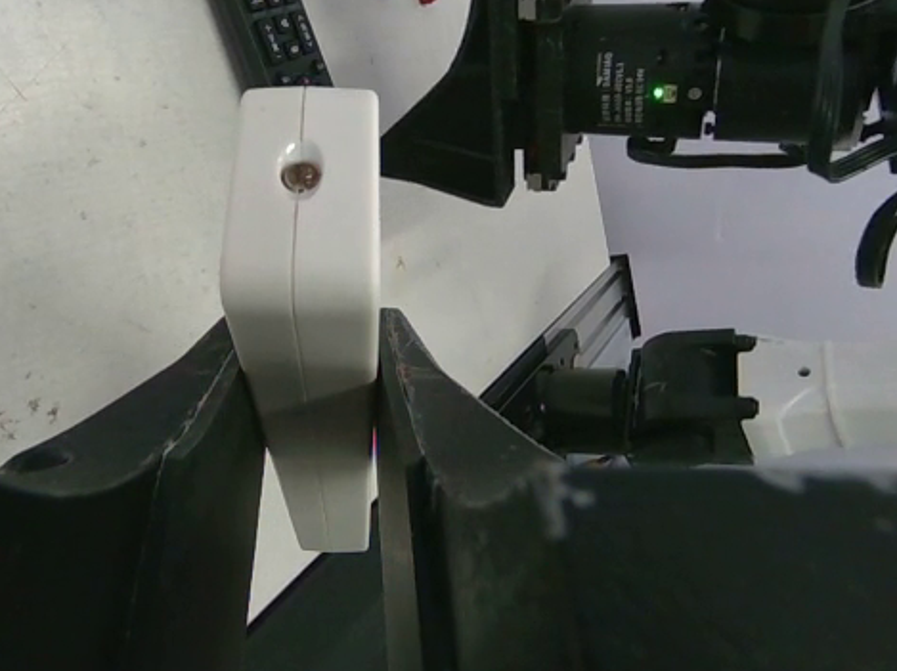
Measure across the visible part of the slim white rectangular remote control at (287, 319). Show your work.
Actual size ≈ 2.0 cm
Opposite edges: (226, 319), (379, 319)
Size in the image = 379 - 226 = 153 px
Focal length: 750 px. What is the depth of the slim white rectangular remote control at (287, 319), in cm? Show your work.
Depth = focal length * actual size / size in the image = 750 * 2.0 / 153 = 9.8 cm
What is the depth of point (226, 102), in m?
0.323
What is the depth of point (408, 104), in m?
0.458
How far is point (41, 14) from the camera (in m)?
0.250
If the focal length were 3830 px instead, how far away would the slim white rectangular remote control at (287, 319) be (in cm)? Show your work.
Depth = focal length * actual size / size in the image = 3830 * 2.0 / 153 = 50.1 cm
